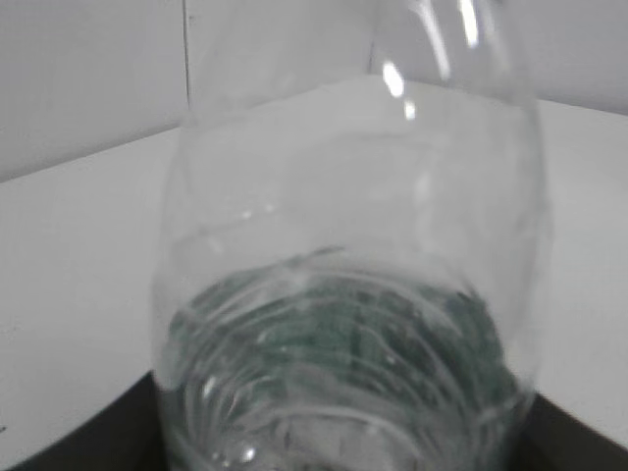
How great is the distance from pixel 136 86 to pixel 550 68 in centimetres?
49.3

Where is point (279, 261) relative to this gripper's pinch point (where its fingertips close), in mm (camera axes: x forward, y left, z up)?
(161, 23, 11)

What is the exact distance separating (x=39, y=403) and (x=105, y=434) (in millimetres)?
125

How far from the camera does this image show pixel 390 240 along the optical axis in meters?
0.317

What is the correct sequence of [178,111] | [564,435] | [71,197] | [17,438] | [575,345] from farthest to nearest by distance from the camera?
[178,111] → [71,197] → [575,345] → [17,438] → [564,435]

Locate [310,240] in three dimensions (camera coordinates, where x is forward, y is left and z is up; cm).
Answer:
(30.6, 0.2, -1.4)

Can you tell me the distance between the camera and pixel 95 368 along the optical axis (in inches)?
7.54

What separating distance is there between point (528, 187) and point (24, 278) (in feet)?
1.173

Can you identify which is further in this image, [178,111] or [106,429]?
[178,111]

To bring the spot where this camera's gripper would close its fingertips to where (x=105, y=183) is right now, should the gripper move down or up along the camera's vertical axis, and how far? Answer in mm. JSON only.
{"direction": "up", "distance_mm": 60}

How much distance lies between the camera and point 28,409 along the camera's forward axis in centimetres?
17.3

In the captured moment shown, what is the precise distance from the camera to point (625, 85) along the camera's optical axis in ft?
1.962

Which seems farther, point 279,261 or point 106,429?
point 279,261

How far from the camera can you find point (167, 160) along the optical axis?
0.371m

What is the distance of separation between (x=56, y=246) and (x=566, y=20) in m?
0.595

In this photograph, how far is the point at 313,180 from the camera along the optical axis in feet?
1.252

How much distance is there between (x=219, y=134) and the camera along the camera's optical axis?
427 mm

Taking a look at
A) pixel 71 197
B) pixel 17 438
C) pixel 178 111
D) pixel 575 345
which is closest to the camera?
pixel 17 438

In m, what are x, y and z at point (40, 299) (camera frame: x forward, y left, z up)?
(0.224, 0.126, -0.037)

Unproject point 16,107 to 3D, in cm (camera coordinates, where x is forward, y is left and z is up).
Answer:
(31.3, 19.2, 7.2)

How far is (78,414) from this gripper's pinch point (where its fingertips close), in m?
0.107

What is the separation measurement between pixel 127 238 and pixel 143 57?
18.6 cm

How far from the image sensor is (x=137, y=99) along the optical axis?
15.71 inches

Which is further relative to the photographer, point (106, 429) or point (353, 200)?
point (353, 200)

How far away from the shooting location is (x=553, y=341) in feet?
0.739

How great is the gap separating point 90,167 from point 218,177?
8.9 centimetres

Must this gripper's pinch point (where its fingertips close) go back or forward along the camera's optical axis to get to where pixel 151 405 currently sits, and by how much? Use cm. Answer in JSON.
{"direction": "back", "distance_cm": 3.6}
